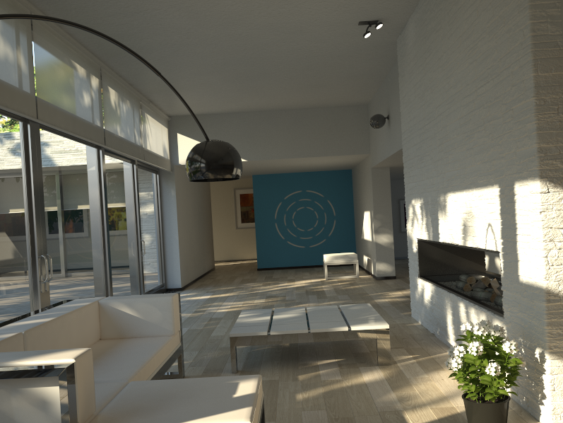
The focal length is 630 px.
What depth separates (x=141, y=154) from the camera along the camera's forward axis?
8.83 meters

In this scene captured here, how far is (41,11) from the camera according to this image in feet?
17.8

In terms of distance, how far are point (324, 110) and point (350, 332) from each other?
673 centimetres

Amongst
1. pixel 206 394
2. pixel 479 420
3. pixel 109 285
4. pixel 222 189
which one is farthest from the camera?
pixel 222 189

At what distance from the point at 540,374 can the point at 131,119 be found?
644 centimetres

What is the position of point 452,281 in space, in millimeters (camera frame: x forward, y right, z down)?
(6289, 1722, 708)

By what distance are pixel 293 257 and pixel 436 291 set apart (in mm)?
8844

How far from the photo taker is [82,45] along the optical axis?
6.46m

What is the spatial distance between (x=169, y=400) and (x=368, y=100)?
8.43m

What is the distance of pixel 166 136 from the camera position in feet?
35.2

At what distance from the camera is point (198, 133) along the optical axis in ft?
36.0

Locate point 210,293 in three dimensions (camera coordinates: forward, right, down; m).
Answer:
(10.33, -1.17, 1.35)

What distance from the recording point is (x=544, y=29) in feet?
10.5

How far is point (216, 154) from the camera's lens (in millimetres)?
2988

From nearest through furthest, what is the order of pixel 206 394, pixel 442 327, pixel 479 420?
1. pixel 206 394
2. pixel 479 420
3. pixel 442 327

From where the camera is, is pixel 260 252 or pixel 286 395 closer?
pixel 286 395

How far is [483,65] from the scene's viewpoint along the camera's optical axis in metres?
3.96

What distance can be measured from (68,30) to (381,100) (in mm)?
4865

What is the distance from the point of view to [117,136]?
765 centimetres

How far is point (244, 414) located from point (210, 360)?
2.81m

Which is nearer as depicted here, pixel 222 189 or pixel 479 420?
pixel 479 420

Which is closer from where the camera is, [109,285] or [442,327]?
[442,327]

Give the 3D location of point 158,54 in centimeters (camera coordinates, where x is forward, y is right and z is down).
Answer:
(700, -136, -173)
